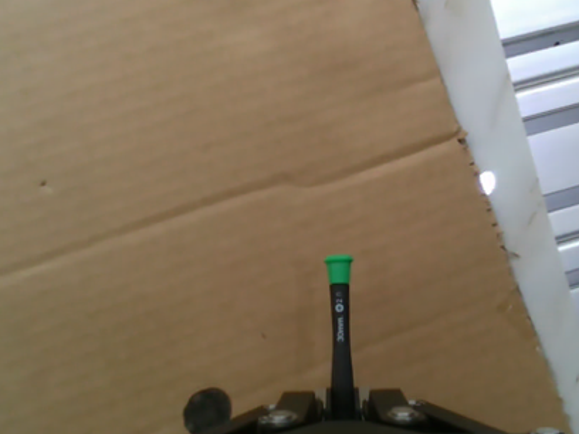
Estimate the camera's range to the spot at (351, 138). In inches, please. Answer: It's roughly 11.8 inches from the lens.
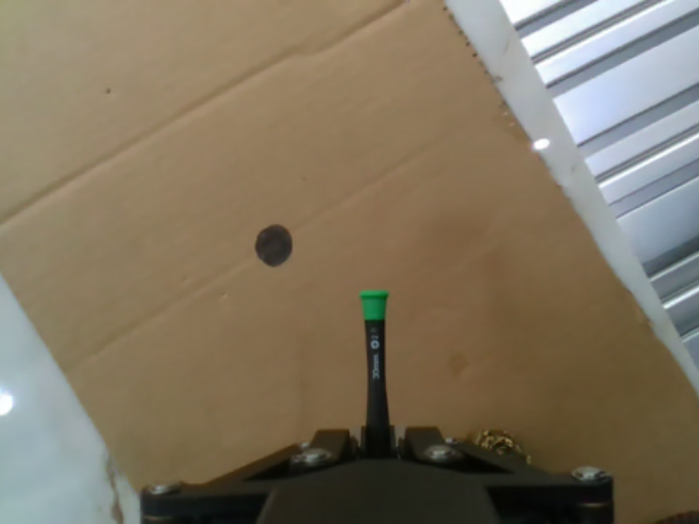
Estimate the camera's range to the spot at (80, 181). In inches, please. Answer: It's roughly 14.8 inches from the lens.
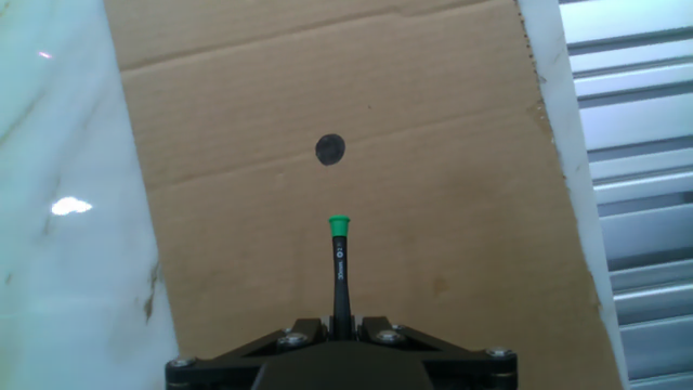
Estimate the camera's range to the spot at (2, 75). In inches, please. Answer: It's roughly 14.0 inches from the lens.
